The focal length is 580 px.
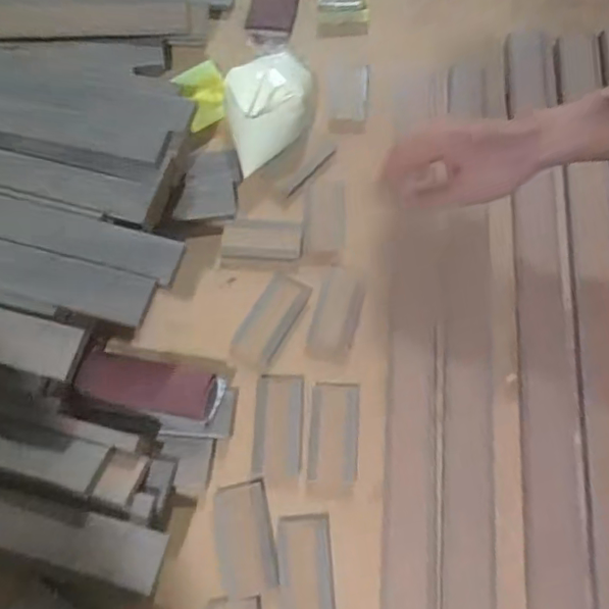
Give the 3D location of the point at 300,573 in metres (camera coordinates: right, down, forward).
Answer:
(-0.003, 0.208, 0.462)

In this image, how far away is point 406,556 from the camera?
1.561 ft

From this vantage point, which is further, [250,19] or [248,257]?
[250,19]

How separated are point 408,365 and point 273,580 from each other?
0.685 feet

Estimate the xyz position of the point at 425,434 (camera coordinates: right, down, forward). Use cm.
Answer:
(10.7, 11.3, 51.3)

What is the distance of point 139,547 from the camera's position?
1.461 feet

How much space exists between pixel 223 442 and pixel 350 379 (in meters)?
0.122

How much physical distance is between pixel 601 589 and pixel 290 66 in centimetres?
55.8

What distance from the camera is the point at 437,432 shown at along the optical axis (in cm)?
51.3

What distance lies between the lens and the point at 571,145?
0.452m

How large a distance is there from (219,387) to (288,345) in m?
0.073

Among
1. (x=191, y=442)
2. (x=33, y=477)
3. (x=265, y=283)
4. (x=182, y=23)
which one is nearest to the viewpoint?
(x=33, y=477)

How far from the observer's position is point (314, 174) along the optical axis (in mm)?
601

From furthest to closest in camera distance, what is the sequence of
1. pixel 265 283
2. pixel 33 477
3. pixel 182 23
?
pixel 182 23 → pixel 265 283 → pixel 33 477

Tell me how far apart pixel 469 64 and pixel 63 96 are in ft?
1.428

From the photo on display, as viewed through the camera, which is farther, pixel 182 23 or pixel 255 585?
pixel 182 23

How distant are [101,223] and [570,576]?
18.69 inches

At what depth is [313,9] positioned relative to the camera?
0.684 metres

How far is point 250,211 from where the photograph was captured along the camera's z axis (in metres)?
0.592

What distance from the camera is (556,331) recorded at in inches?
20.80

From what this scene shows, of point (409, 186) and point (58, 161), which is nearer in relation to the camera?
point (409, 186)

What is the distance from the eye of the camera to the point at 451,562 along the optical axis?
1.548 feet

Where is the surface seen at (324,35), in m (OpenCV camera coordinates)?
(0.024, -0.321, 0.670)
